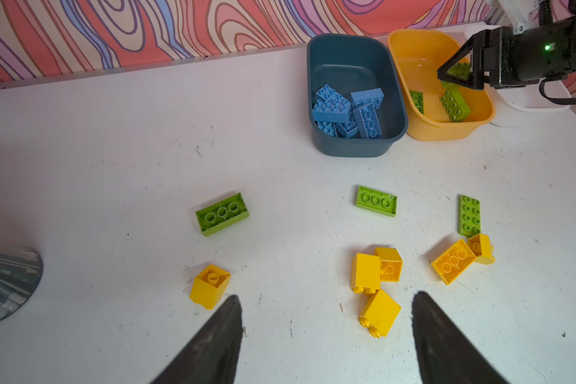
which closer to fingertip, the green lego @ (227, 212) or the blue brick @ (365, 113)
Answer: the green lego
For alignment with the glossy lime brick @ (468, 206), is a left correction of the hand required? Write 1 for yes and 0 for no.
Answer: 0
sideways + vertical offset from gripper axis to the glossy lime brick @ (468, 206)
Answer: 241 millimetres to the right, 146 millimetres down
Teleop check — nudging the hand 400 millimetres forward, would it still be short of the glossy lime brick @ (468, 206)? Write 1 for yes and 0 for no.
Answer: 0
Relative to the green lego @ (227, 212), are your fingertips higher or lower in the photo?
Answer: lower
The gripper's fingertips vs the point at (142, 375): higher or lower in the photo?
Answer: higher
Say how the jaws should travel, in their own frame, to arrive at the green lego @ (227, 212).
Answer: 134 millimetres to the left, 121 millimetres down, 228 millimetres forward
